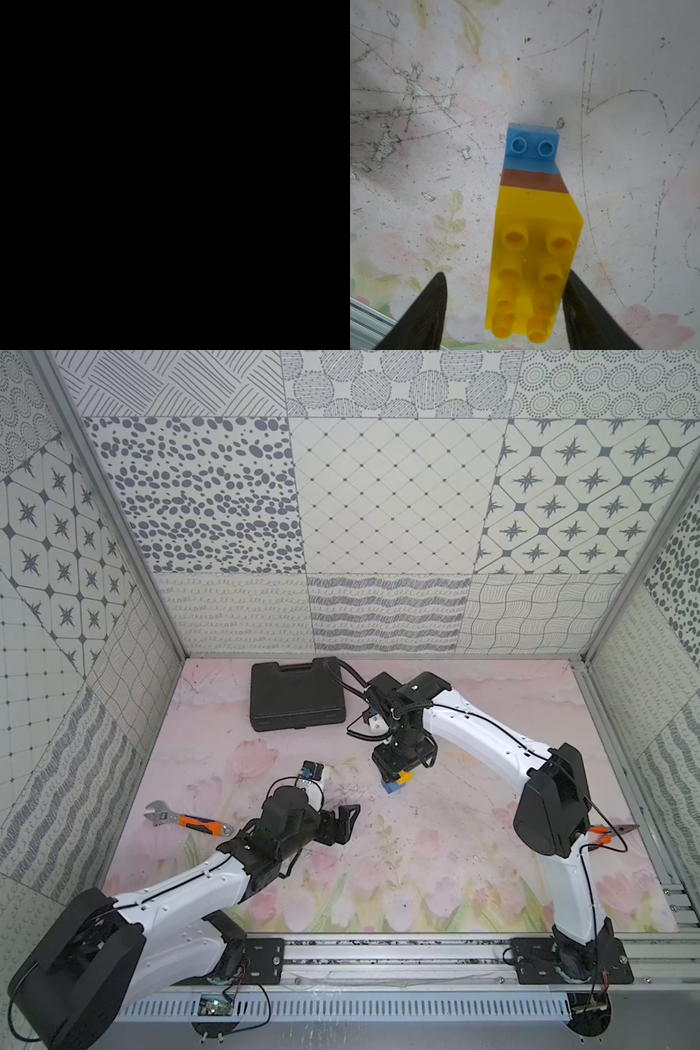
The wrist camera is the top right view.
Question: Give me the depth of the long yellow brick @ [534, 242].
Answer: 0.08 m

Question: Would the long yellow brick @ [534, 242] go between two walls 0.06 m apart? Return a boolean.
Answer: true

